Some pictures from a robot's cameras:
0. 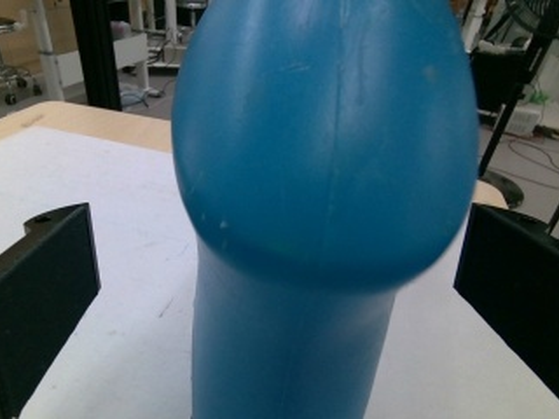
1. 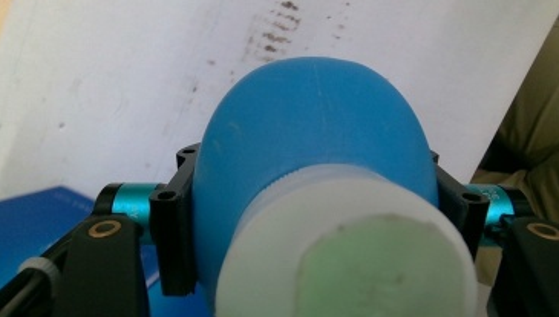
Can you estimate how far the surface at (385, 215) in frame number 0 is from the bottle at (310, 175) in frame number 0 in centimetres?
1.1 centimeters
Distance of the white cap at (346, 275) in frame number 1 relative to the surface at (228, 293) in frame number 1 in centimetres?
2.0 centimeters
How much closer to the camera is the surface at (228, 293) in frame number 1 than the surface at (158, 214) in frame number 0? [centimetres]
23.4 centimeters
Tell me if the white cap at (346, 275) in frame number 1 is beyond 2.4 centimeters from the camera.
yes
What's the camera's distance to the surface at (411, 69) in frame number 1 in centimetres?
32.7 centimeters
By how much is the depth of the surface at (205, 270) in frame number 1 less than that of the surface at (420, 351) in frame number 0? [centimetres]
13.1 centimeters
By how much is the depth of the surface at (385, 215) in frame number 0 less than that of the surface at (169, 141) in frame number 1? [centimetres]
29.4 centimeters
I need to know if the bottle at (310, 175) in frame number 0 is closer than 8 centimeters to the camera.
yes
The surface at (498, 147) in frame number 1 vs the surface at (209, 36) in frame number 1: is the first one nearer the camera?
no
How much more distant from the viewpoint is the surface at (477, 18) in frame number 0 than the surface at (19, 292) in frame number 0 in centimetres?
266.3 centimeters
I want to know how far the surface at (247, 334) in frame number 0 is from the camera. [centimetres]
6.4 centimeters
